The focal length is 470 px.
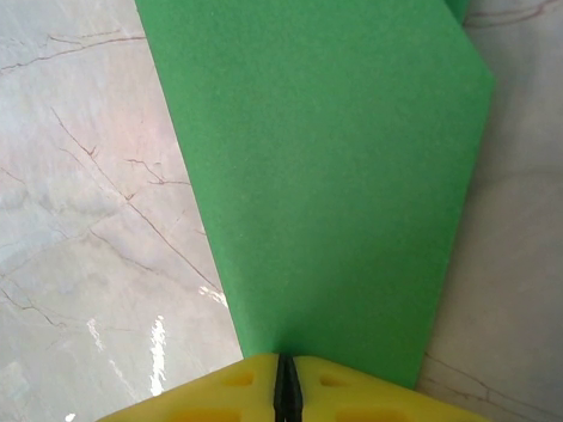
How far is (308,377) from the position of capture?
79mm

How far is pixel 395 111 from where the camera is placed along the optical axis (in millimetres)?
61

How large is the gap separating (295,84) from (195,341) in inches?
2.73

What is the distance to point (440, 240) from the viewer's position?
2.55 inches

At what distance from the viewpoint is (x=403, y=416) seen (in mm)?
68

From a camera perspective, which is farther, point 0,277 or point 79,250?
point 0,277

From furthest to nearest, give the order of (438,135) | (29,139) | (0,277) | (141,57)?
(0,277), (29,139), (141,57), (438,135)

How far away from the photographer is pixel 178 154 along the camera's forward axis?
0.09 metres

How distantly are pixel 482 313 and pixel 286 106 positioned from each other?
41mm

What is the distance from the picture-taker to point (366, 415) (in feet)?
0.23

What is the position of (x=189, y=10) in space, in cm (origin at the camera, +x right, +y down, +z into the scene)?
(-1.5, -3.2, 7.5)

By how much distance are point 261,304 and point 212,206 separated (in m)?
0.02

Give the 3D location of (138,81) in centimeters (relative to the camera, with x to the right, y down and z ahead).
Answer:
(-2.8, -2.6, 9.2)

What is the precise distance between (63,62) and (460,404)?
10.5 cm

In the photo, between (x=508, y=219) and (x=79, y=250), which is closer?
(x=508, y=219)

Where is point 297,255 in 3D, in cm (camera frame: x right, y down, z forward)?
(0.3, 0.7, 7.9)

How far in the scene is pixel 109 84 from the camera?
0.320 feet

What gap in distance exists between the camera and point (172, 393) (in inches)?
2.93

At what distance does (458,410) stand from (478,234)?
0.03 m

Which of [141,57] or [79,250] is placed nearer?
[141,57]

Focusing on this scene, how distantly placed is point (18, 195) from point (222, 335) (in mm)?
82

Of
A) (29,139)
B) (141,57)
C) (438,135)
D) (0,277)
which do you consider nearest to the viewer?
(438,135)

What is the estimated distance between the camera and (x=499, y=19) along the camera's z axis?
0.05m
